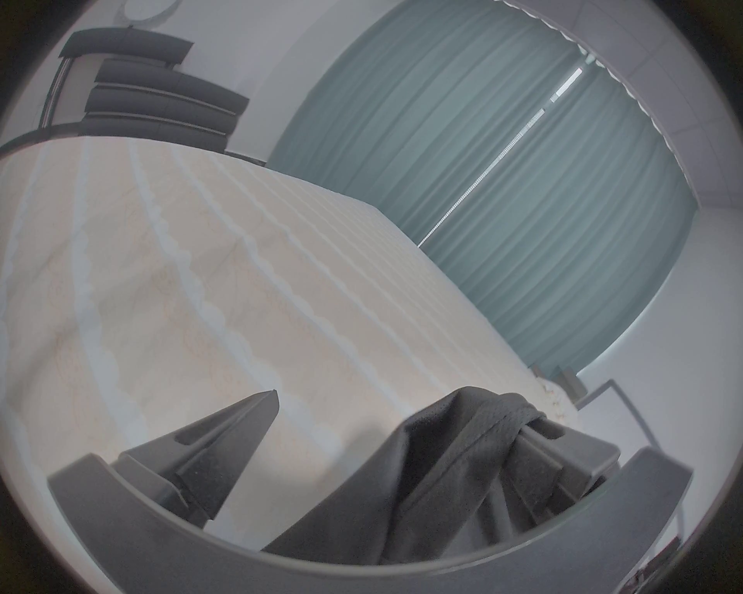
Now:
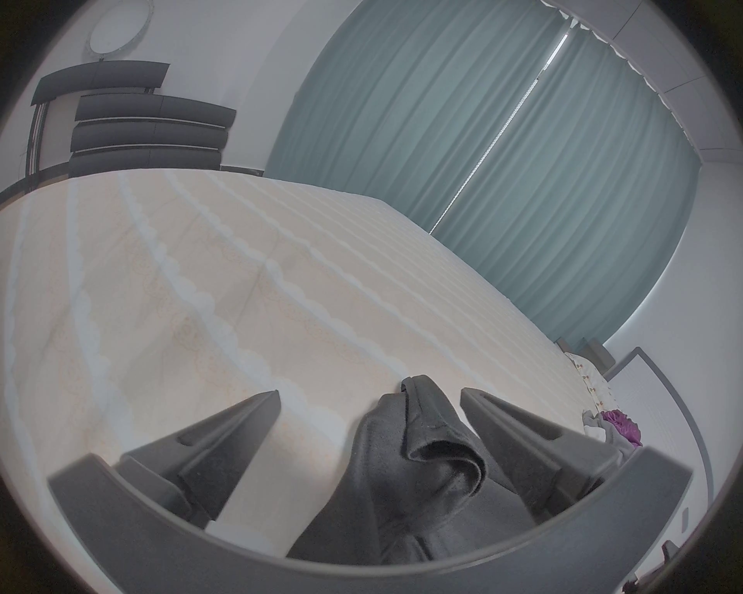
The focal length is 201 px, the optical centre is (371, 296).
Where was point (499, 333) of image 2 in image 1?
[467, 344]
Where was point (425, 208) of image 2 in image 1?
[417, 221]
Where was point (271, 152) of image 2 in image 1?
[276, 146]
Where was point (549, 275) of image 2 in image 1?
[530, 300]
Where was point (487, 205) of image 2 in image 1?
[477, 225]
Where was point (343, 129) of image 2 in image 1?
[350, 133]
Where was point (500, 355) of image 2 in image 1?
[464, 363]
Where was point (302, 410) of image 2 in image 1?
[245, 359]
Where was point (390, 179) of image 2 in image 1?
[387, 188]
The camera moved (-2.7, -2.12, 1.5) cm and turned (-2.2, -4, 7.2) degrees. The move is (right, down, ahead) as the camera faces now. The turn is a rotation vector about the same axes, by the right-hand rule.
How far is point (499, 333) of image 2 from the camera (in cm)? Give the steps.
Match in image 1: (467, 344)
Lens distortion: too large to triangulate
Depth by eye ≈ 40.8 cm
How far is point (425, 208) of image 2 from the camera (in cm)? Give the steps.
Match in image 1: (417, 221)
Lens distortion: small
With the camera's turn undone = (417, 221) rotated by (2.2, 4, -7.2) degrees = (422, 204)
Parallax in y = 204 - 208 = -4 px, too small to triangulate
Depth by eye ≈ 126.8 cm
